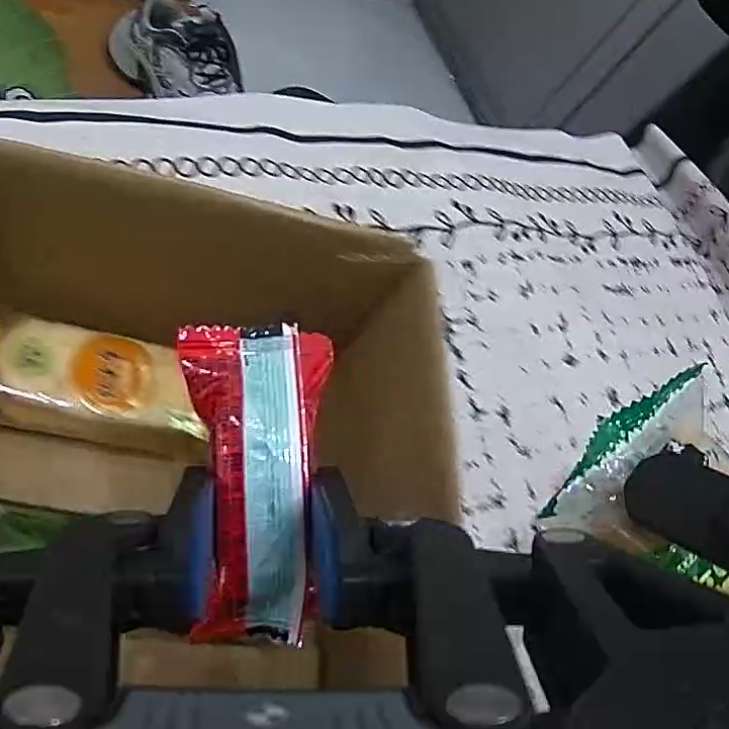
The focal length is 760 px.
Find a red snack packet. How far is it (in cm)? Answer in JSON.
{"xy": [251, 381], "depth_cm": 14.3}
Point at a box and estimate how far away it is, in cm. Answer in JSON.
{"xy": [55, 236], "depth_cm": 23.8}
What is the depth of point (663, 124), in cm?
67.4
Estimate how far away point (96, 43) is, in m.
1.020
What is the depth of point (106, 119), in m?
0.355
